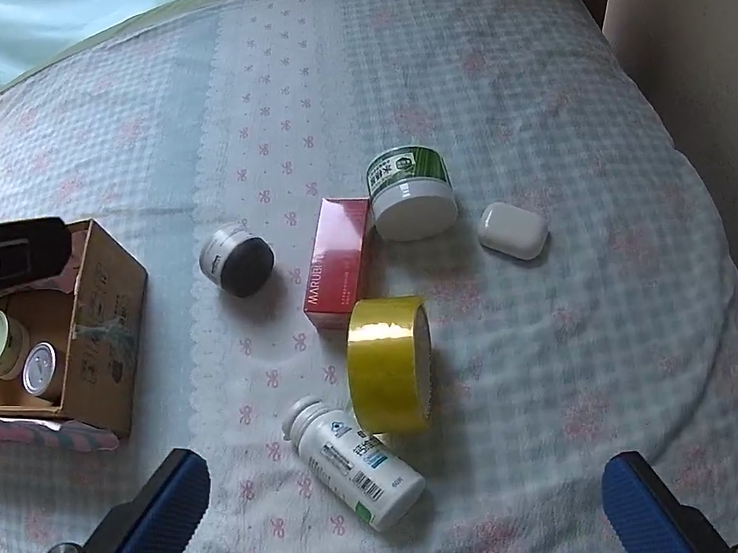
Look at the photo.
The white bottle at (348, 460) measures 2 inches across.
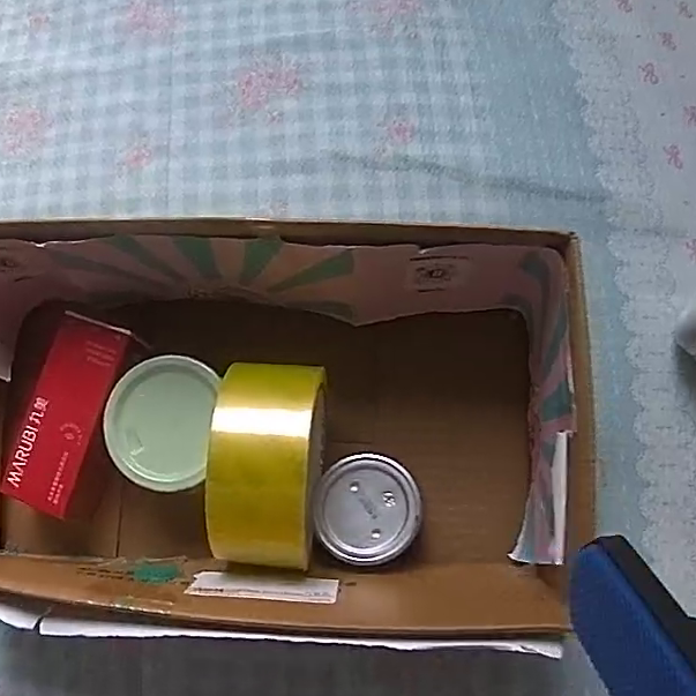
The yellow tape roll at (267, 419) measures 2 inches across.
